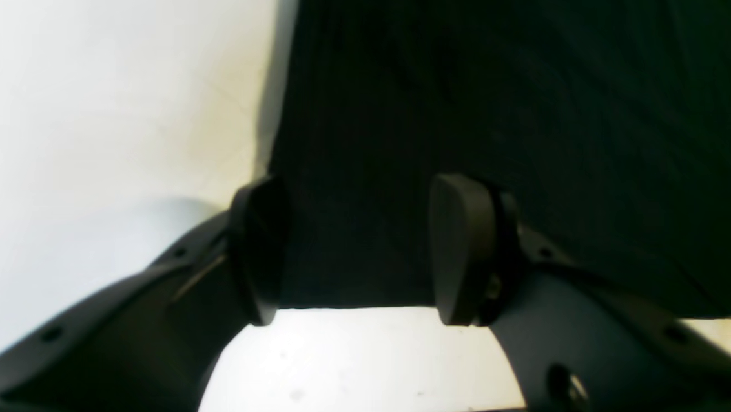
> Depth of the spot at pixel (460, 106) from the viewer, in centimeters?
17.7
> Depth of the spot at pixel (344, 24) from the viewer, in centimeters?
15.4
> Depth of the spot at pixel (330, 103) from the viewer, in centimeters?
14.9
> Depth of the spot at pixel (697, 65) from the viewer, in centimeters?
27.4
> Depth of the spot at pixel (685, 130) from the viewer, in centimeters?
26.3
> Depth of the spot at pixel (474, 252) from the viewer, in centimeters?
8.1
